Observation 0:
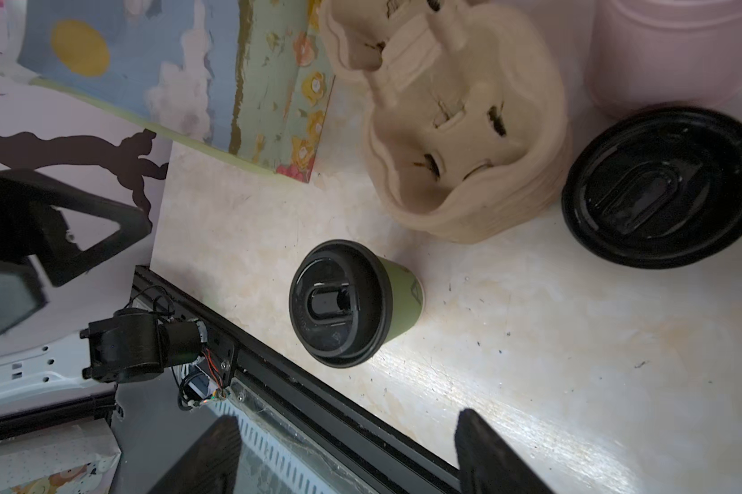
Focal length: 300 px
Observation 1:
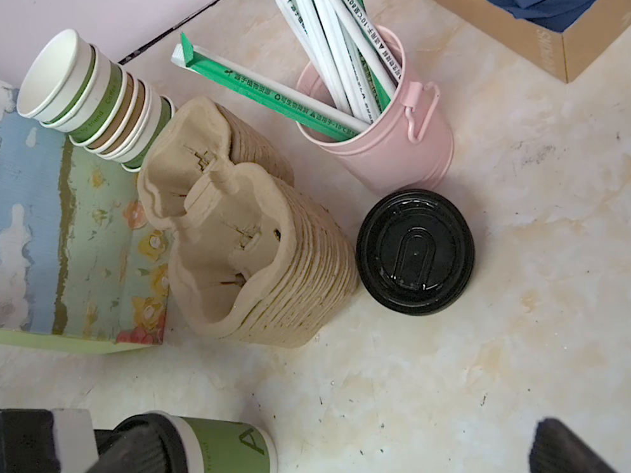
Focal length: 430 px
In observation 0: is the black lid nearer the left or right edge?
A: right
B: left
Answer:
A
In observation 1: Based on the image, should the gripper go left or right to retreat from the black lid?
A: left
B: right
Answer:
A
